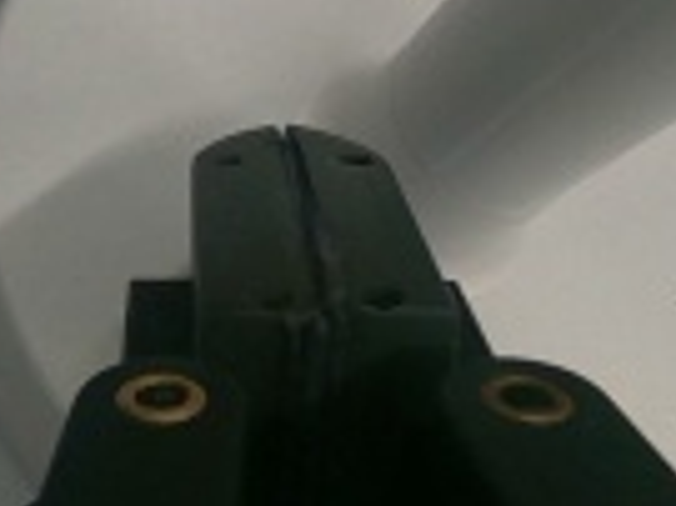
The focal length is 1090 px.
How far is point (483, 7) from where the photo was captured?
9.4 cm

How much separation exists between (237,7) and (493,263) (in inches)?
1.59

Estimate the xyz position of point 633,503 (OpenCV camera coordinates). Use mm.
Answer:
(16, 14, 66)

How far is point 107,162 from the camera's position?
11.0 cm

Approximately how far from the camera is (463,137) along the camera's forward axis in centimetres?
9.1

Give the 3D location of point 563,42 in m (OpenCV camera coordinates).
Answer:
(0.018, -0.017, 0.089)

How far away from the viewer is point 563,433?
7.2 cm

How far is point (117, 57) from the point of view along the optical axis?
4.51 inches

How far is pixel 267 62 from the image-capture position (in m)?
0.122

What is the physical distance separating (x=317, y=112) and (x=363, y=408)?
0.052 m

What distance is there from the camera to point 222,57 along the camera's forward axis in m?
0.120

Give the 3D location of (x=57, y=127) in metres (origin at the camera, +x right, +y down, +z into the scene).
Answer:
(-0.029, -0.013, 0.109)

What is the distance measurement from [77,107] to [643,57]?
0.056m

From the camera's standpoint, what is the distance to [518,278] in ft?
0.416

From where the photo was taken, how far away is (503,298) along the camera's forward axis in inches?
4.91

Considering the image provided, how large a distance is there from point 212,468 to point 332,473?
0.016 meters
